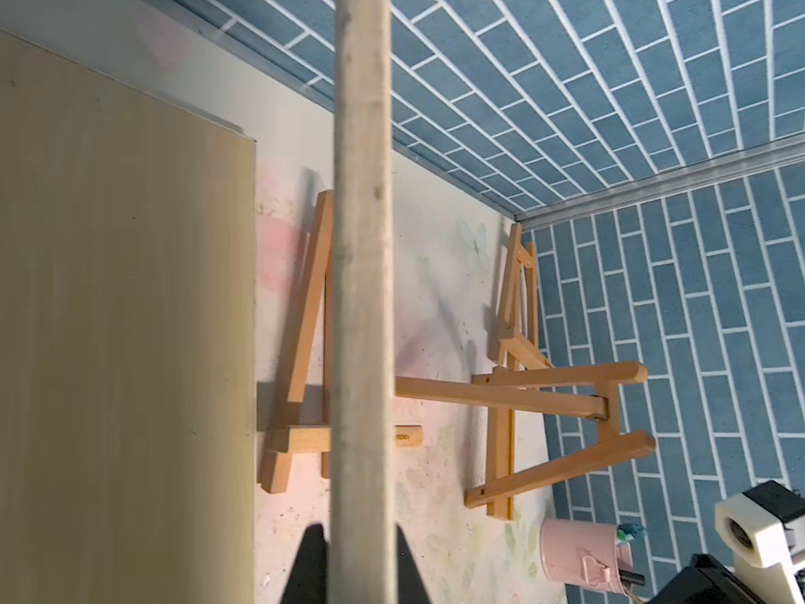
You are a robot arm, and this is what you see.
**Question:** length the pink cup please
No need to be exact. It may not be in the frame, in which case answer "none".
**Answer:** 155 mm

